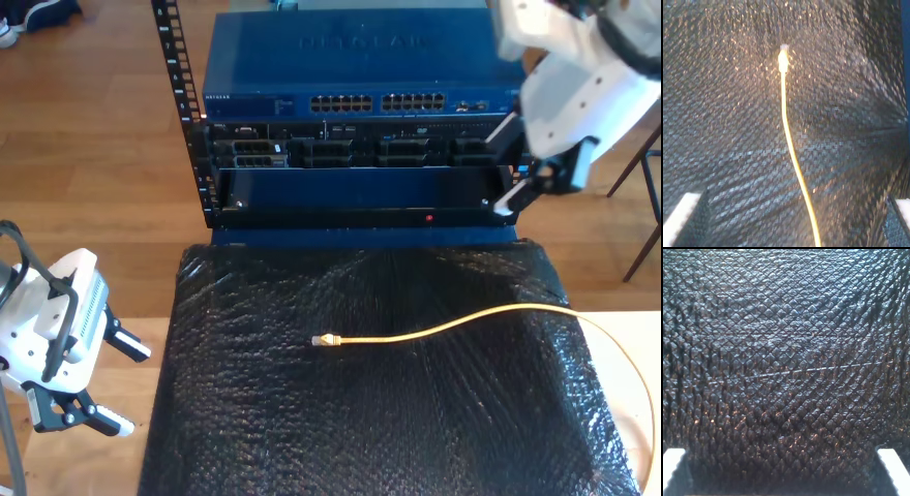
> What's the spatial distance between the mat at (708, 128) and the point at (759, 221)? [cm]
14.2 cm
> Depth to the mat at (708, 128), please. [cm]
43.4 cm
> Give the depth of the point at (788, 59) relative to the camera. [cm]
44.8 cm
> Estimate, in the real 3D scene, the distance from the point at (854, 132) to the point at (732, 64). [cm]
19.7 cm
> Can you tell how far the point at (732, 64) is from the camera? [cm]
44.3 cm
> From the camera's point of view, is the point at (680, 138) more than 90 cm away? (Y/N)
N
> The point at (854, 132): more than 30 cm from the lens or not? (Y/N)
Y
